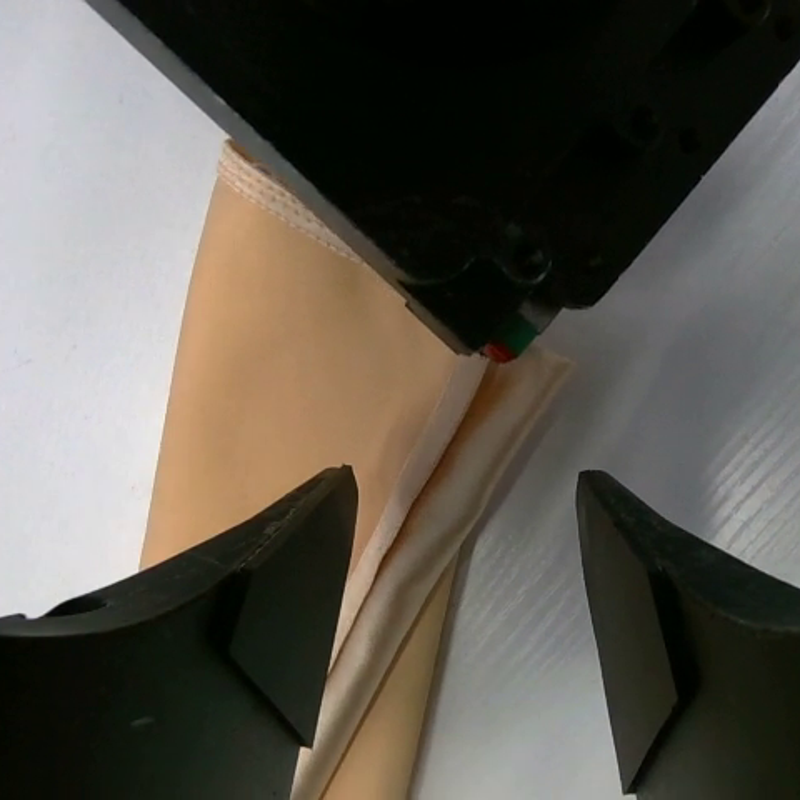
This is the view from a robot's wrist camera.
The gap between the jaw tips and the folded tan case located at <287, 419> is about 5 cm.
